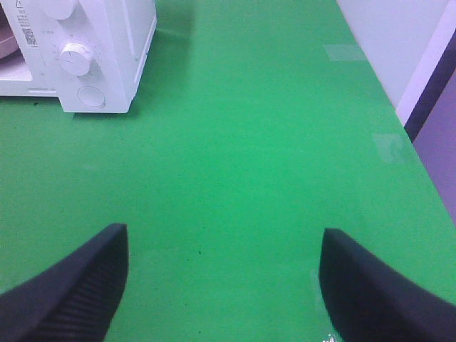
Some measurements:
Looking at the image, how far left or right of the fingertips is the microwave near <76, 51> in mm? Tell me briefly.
Around 173 millimeters left.
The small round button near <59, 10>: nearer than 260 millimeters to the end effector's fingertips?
No.
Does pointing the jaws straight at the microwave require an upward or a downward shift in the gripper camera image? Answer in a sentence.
The answer is up.
